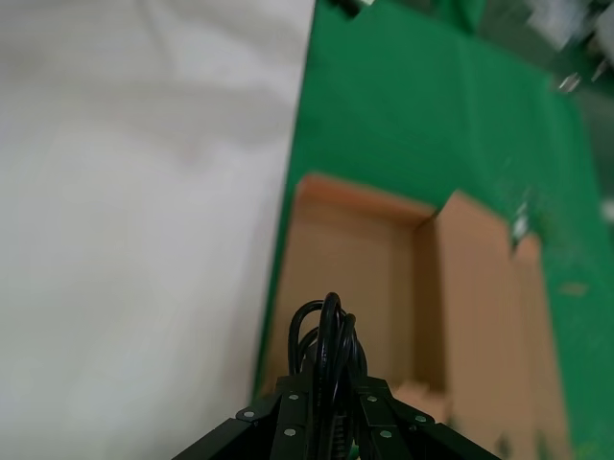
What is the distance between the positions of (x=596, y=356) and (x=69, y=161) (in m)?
0.728

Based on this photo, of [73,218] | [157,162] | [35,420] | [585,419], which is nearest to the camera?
[35,420]

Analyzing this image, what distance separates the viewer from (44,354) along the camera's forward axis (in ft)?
1.038

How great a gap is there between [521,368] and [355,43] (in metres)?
0.560

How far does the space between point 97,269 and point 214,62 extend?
0.324 metres

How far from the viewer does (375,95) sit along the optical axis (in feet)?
1.980

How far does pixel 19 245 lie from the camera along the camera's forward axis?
0.341 metres

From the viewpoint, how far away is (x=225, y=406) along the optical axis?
35.3 cm

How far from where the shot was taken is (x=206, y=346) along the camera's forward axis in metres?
0.368

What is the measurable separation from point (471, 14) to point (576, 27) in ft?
6.122

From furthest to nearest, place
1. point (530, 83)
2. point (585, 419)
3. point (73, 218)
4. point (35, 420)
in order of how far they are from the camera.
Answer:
1. point (530, 83)
2. point (585, 419)
3. point (73, 218)
4. point (35, 420)

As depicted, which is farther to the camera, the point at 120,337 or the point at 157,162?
the point at 157,162

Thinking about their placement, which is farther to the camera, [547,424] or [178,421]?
[547,424]

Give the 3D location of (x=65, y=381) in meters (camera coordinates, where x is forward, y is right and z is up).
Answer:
(0.315, -0.206, -0.127)

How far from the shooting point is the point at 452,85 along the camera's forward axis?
2.228 feet

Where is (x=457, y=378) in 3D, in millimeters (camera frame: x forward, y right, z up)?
(401, 159, -156)

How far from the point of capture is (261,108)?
51.6 cm

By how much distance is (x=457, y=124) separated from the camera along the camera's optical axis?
25.21 inches

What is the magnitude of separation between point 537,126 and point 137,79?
2.297 feet

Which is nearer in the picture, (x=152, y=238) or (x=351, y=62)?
(x=152, y=238)

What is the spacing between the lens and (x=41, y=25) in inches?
17.43

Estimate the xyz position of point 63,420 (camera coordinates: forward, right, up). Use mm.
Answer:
(304, -201, -154)

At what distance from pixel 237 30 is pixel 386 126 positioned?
268 mm
